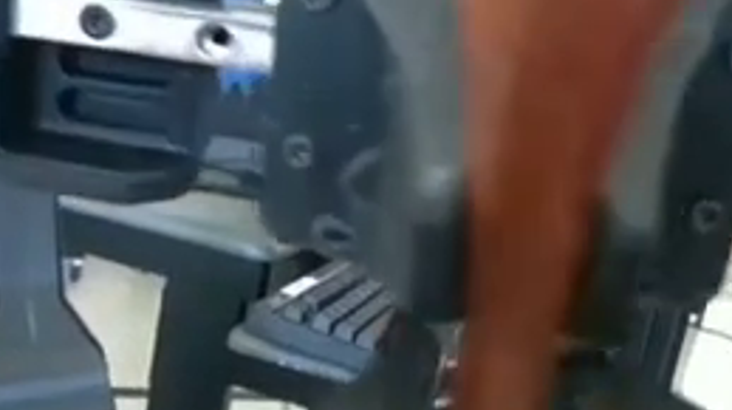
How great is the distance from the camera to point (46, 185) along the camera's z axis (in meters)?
0.166

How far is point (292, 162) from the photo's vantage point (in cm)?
14.3

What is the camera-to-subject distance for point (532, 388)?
0.088 m

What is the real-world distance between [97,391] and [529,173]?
395 millimetres

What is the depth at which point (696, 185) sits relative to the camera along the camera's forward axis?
0.445ft

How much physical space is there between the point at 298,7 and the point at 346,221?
33 millimetres

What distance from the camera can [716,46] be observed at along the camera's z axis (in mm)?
130

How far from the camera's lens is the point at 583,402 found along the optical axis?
0.097 metres

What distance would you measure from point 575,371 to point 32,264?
37.9 cm

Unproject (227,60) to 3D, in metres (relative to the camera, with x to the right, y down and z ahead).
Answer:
(-0.023, -0.024, 0.155)

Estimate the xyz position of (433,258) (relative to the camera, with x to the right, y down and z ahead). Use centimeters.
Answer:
(0.6, 0.5, 8.4)

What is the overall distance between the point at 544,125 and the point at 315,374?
69.1 cm

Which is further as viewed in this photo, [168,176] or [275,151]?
[168,176]

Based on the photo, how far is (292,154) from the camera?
0.143m

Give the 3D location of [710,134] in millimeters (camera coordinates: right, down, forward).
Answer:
(51, -10, 133)

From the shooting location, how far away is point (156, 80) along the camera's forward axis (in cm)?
16.7

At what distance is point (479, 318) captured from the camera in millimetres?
85

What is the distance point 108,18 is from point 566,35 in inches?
4.00

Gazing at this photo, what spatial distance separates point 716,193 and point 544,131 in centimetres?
6.9
